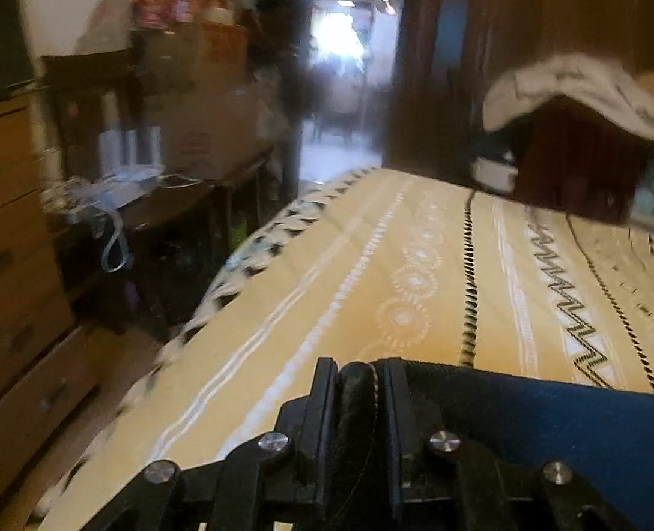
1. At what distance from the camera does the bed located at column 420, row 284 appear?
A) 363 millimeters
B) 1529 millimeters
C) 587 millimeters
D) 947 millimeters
C)
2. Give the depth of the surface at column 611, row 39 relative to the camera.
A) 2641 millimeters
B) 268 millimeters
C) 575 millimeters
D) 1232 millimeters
D)
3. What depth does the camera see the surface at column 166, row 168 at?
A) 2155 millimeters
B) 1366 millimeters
B)
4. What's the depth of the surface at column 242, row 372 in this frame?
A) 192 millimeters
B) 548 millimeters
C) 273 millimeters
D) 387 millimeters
D)
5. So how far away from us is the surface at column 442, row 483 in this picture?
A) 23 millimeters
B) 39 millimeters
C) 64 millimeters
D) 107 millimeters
C)
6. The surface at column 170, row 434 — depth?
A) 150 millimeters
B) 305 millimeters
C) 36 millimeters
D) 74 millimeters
B)
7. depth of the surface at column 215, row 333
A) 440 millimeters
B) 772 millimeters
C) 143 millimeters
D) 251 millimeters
A)
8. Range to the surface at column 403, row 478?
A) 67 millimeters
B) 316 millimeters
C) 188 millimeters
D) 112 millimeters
A)
